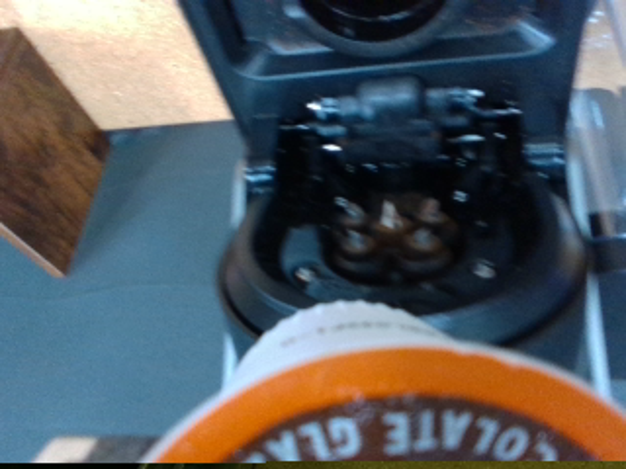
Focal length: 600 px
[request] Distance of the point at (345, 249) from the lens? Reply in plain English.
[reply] Roughly 6.8 in from the viewpoint.
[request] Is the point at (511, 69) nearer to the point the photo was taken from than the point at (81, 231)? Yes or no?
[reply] Yes
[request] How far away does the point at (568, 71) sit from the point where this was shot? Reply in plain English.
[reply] The depth is 7.5 in.
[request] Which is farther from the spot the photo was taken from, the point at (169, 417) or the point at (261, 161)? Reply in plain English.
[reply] The point at (169, 417) sits farther back.
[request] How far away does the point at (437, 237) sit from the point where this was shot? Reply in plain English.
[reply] Approximately 6.7 in.
